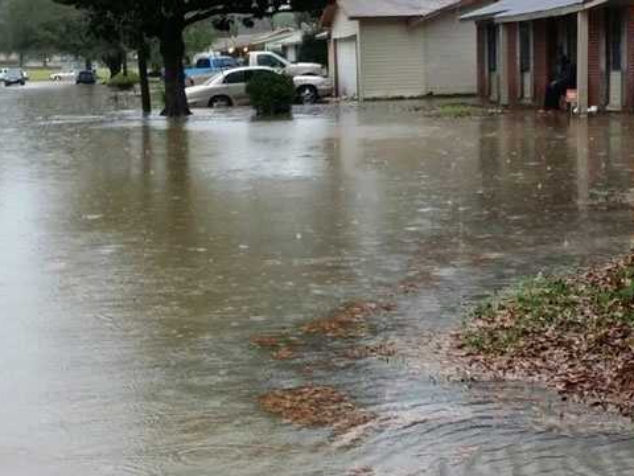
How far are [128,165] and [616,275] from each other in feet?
40.3

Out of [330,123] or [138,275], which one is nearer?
[138,275]

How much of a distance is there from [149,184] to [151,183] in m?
0.16

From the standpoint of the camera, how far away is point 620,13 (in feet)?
90.4

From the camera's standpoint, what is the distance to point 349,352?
7.29 meters

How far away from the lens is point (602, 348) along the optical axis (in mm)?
6742

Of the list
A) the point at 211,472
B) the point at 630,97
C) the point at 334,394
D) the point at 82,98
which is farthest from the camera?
the point at 82,98

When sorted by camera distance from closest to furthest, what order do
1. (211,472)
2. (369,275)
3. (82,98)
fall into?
(211,472) < (369,275) < (82,98)

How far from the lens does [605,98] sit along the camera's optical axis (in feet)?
92.9

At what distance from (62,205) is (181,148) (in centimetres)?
809

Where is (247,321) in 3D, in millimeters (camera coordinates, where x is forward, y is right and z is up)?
(8156, -471, -569)

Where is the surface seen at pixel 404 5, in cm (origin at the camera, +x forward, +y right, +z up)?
(4279, 312, 823)

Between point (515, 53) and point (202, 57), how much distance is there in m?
32.9

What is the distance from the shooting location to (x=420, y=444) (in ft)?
18.1

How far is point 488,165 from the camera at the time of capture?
689 inches

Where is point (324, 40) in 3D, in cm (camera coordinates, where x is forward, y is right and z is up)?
(5446, 33, 894)

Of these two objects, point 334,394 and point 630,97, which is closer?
point 334,394

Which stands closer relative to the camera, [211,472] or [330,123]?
[211,472]

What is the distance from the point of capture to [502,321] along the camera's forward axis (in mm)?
7581

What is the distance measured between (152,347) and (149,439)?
1.83m

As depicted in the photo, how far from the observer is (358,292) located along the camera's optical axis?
8.98 metres

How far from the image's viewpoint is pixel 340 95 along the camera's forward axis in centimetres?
4543

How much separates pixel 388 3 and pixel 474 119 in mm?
15860
